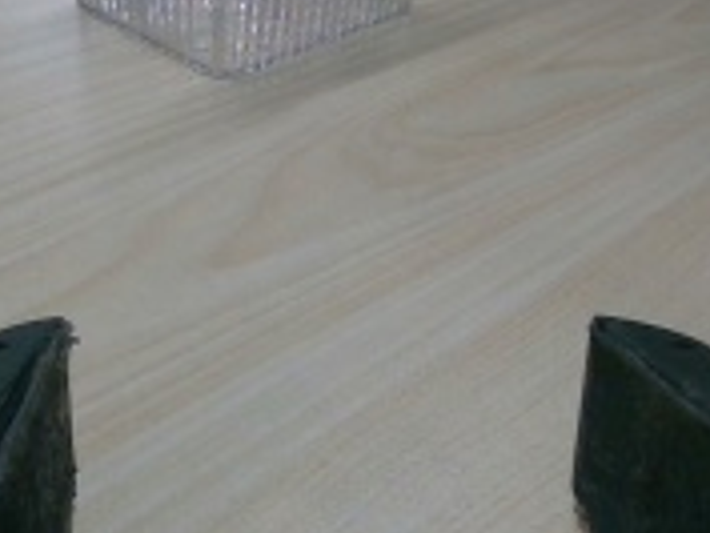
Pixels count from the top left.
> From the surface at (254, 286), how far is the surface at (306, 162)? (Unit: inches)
Roughly 2.3 inches.
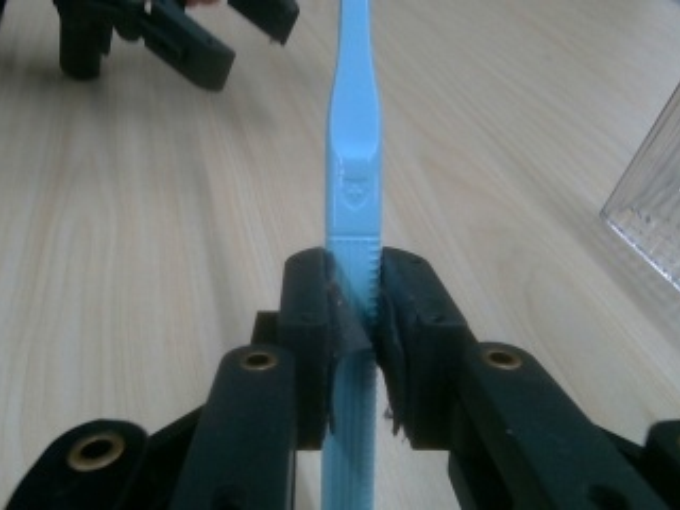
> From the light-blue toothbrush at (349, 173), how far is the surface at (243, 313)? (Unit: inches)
Roughly 4.5 inches.
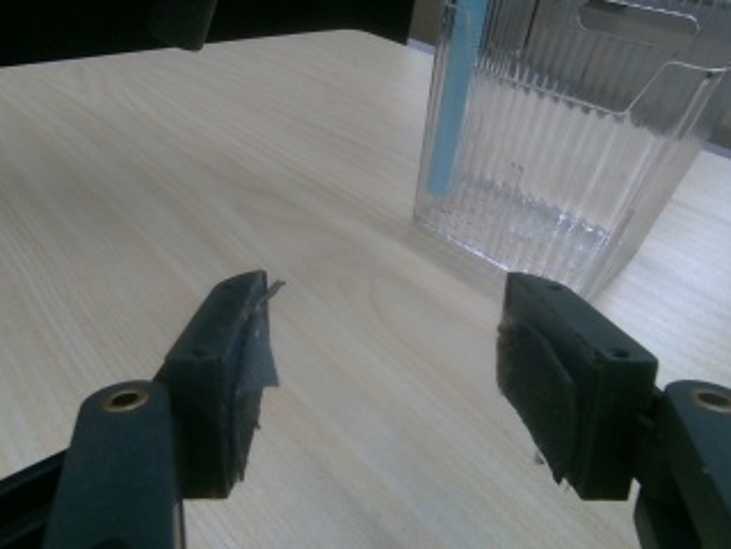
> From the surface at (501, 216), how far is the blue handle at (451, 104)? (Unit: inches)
Roughly 2.1 inches.
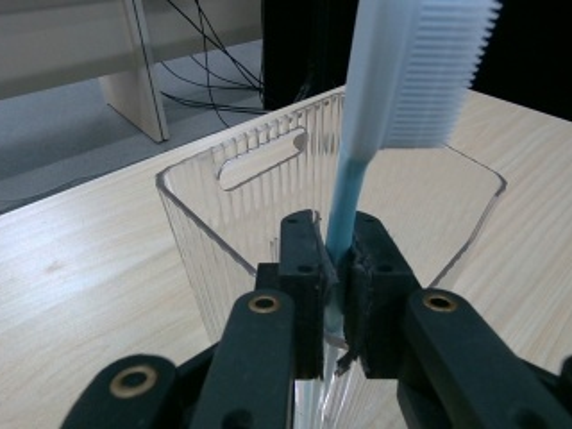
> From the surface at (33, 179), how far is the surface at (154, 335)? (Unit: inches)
Roughly 56.5 inches.
